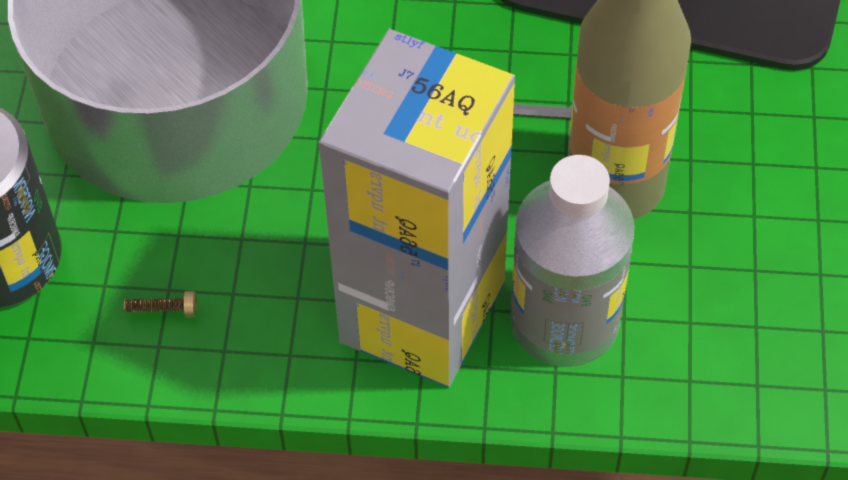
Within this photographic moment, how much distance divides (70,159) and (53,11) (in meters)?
0.098

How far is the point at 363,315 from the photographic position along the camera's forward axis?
1.007 meters

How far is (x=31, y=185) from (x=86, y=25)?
197 mm

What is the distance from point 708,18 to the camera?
1158mm

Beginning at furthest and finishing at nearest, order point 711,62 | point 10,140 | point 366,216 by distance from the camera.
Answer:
point 711,62 > point 10,140 > point 366,216

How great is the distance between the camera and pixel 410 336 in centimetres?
100.2

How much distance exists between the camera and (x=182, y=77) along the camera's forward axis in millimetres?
1146

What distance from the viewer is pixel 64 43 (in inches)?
45.57

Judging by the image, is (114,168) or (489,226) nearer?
(489,226)

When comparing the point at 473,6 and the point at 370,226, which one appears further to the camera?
the point at 473,6

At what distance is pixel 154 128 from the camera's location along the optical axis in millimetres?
1032

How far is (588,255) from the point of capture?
3.115ft

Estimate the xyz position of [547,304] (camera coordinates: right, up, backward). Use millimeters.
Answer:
(66, -35, -986)

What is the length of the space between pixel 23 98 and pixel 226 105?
0.579ft

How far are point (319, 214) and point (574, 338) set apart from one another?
0.597 feet

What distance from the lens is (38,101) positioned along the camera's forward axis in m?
1.077

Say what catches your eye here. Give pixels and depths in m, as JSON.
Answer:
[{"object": "box", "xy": [418, 204], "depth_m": 0.884}, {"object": "bolt", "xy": [165, 304], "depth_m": 1.052}]

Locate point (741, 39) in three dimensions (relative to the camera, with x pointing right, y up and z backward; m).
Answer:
(0.199, 0.125, -1.149)
